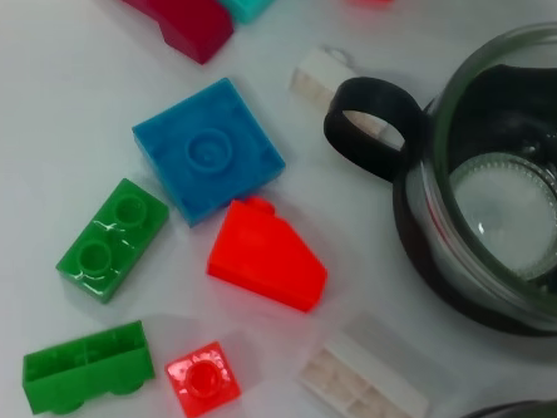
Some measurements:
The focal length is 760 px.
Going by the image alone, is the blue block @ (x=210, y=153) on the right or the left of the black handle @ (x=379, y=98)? left
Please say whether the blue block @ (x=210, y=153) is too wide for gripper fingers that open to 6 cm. nope
